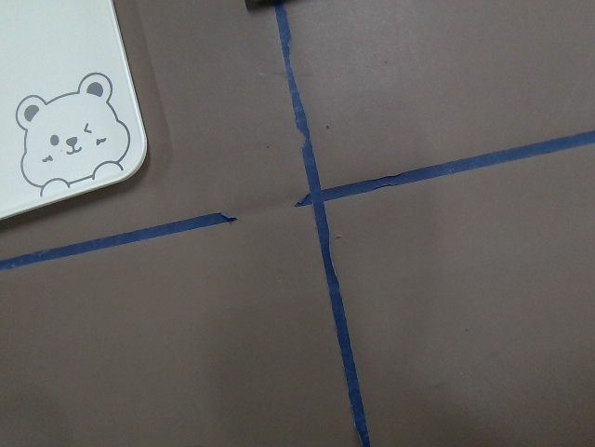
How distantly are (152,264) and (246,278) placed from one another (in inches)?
3.48

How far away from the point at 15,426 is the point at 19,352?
2.67 inches

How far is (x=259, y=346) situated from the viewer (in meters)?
0.37

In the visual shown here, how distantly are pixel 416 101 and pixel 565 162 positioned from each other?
12.8 cm

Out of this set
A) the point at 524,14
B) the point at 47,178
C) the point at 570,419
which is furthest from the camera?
the point at 47,178

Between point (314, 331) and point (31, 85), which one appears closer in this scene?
point (314, 331)

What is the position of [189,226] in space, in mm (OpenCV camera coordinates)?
(-98, 4, 385)

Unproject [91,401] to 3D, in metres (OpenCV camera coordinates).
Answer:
(-0.187, 0.162, 0.388)

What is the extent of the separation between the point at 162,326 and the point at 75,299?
87mm

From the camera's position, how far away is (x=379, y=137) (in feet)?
1.20

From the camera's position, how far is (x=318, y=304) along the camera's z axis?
1.199 feet

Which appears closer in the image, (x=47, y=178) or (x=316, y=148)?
(x=316, y=148)

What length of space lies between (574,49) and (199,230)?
0.35 m

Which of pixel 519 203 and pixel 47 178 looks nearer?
pixel 519 203

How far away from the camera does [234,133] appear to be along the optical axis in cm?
38.4

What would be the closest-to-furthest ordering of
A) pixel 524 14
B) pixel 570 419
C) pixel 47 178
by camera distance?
pixel 570 419 → pixel 524 14 → pixel 47 178

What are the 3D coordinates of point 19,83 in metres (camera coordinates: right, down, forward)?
(-0.270, -0.134, 0.415)

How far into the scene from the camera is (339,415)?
35.8 cm

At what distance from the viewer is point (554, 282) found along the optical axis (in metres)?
0.34

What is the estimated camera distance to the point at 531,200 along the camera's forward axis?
34.7 centimetres

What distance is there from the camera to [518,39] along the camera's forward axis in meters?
0.35

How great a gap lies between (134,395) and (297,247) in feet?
0.65

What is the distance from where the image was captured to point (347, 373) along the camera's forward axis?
35.9 cm
